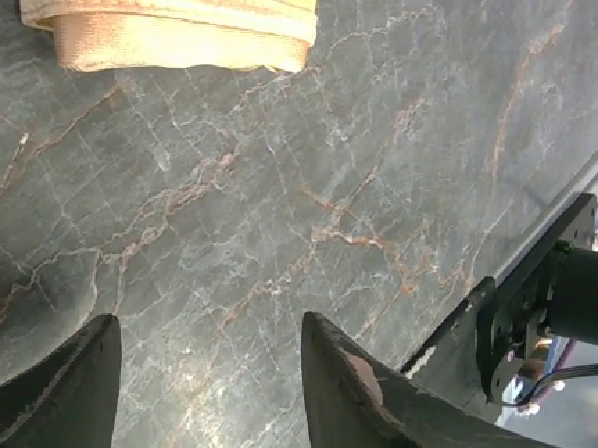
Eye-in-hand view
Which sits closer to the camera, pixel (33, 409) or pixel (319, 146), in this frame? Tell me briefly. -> Should be pixel (33, 409).
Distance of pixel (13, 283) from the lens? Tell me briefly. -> 0.132 m, roughly.
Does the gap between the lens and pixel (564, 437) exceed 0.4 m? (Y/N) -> Y
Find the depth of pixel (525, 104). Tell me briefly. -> I'd say 0.374 m.
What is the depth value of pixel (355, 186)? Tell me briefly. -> The depth is 0.243 m.
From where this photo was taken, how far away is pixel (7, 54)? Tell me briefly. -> Depth: 0.124 m.
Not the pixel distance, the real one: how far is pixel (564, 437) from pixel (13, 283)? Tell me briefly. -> The distance is about 0.607 m.
